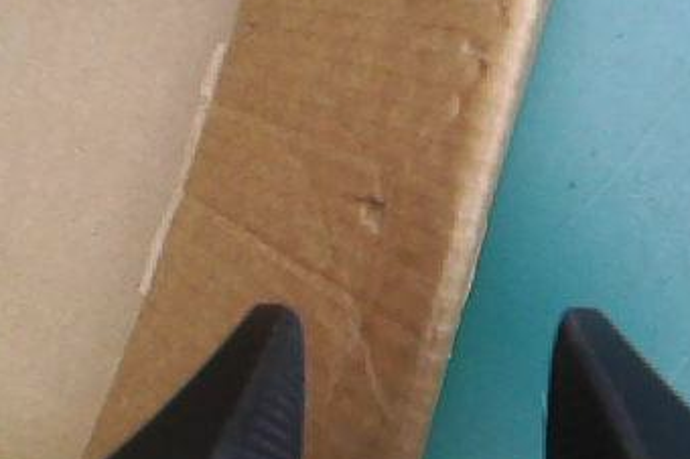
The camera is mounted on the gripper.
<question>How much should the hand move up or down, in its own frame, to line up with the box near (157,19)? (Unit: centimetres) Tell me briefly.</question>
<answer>Offset is 0.4 cm up.</answer>
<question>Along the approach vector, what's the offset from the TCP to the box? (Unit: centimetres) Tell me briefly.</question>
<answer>14.9 cm in the pointing direction.</answer>
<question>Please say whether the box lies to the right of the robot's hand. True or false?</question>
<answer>false</answer>
